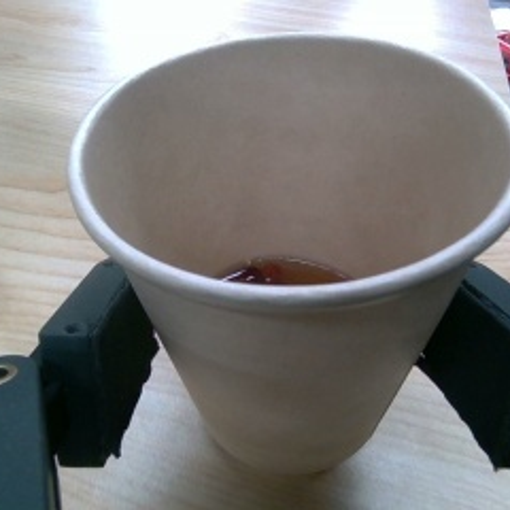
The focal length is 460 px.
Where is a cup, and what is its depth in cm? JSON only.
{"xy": [321, 149], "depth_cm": 9.7}
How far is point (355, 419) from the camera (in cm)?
7.9
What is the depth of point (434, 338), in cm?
8.7
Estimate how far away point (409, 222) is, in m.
0.091
